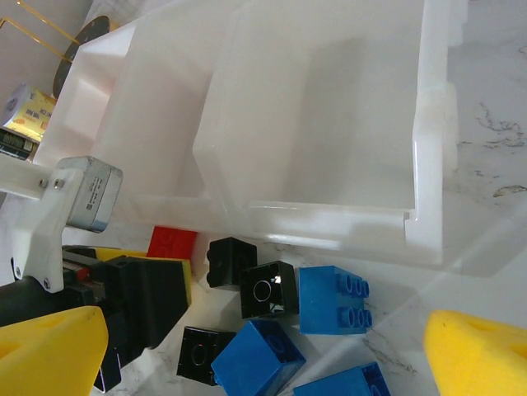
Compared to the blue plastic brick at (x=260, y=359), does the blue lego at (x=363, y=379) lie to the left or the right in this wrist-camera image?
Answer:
Right.
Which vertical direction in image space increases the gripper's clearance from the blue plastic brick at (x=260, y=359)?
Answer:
Up.
